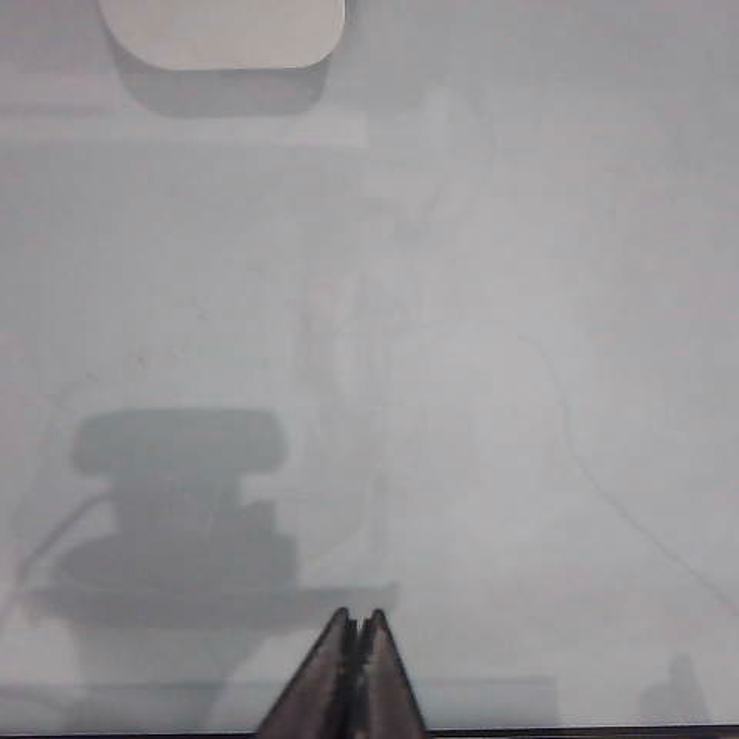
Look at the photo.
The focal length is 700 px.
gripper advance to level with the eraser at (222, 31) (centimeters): 14
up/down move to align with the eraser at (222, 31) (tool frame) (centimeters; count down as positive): -6
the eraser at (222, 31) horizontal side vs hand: left
